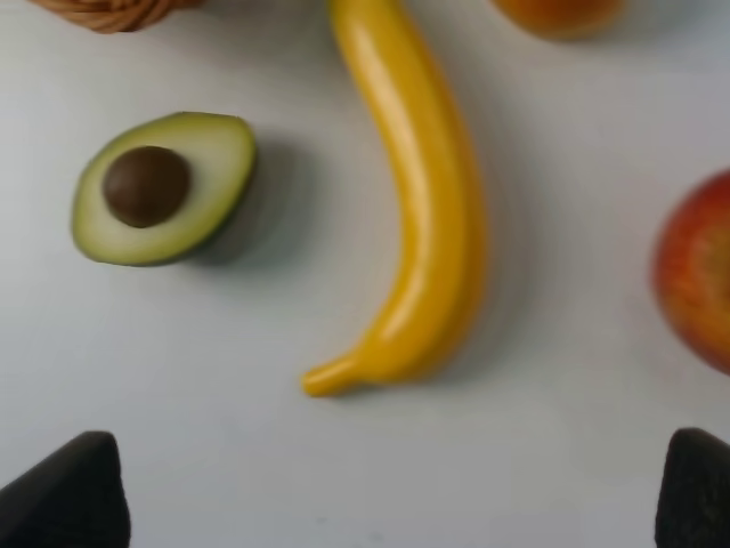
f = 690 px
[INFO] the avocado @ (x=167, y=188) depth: 0.296 m
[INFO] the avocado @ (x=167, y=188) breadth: 0.077 m
